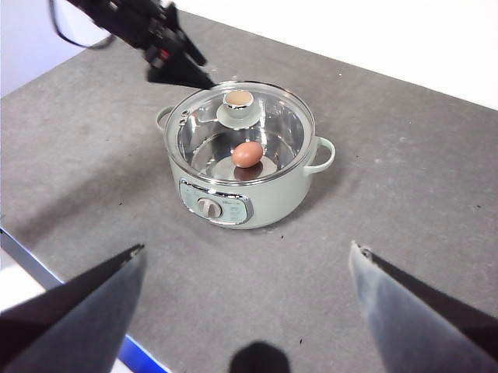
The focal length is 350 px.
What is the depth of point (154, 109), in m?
0.795
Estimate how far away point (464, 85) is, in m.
0.762
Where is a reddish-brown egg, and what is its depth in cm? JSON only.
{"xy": [247, 154], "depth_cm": 59.3}
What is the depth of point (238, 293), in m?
0.527
